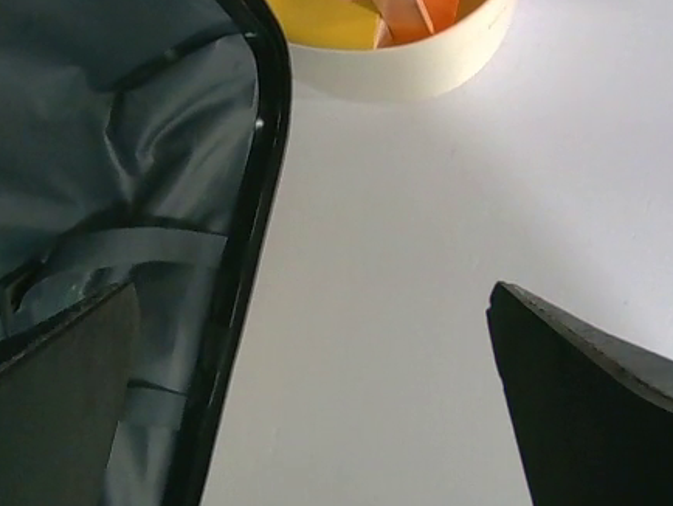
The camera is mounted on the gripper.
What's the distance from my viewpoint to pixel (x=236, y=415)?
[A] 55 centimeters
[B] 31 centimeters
[A]
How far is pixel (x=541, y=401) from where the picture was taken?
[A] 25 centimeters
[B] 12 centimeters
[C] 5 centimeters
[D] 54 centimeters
[B]
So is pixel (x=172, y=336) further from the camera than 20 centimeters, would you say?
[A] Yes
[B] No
[A]
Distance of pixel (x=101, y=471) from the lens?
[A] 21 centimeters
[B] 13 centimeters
[B]
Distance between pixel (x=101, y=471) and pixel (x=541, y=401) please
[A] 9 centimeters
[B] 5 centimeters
[A]
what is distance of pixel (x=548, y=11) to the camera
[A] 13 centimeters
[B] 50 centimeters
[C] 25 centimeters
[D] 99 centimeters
[B]
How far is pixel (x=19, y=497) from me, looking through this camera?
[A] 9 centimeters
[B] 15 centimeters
[A]
